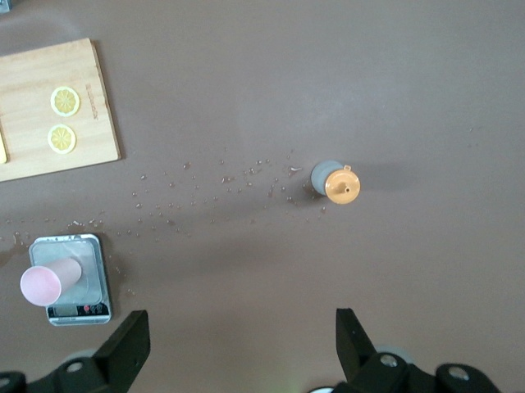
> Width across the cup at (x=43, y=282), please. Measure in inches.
2.7 inches.
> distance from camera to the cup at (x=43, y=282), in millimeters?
579 millimeters.
